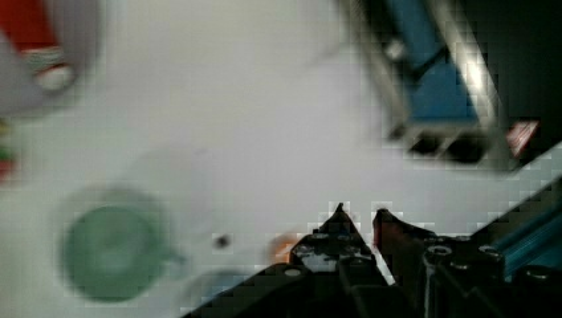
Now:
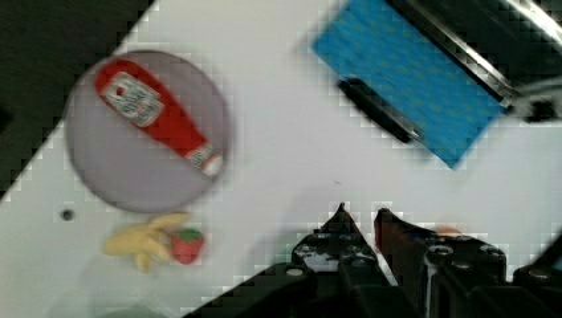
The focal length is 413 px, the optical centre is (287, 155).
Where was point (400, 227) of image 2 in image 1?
on the gripper
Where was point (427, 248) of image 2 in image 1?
on the gripper
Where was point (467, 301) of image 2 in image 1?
on the gripper
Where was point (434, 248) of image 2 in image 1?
on the gripper
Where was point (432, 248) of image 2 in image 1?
on the gripper
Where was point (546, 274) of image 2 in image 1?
on the gripper
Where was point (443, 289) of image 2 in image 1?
on the gripper
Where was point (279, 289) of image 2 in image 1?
on the gripper
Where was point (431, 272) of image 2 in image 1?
on the gripper
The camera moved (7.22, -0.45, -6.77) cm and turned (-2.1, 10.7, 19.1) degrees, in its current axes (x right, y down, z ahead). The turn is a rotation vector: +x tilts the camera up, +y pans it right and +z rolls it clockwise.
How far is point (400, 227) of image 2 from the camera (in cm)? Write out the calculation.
Match in image 1: it moves with the camera, so can't triangulate
Depth ≈ 15.1 cm
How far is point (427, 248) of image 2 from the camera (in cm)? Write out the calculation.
Match in image 1: it moves with the camera, so can't triangulate
Depth ≈ 12.9 cm
